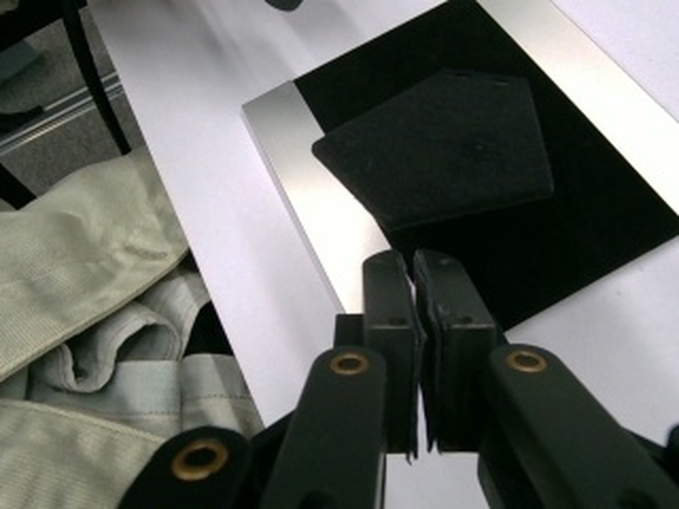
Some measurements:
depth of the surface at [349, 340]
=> ~8.7 cm
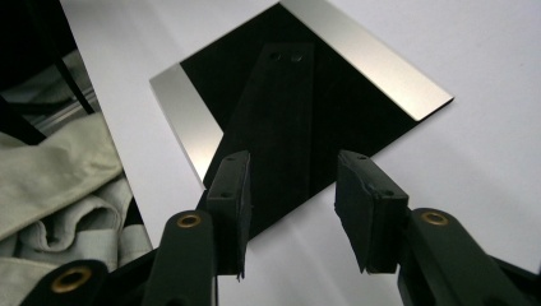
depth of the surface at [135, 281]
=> ~6.1 cm
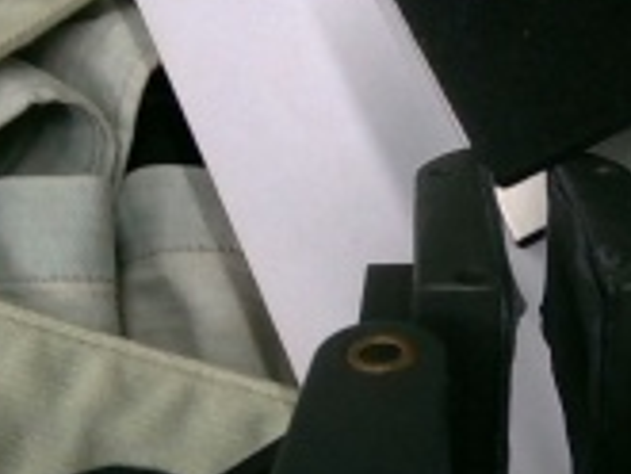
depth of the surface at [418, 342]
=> ~6.9 cm
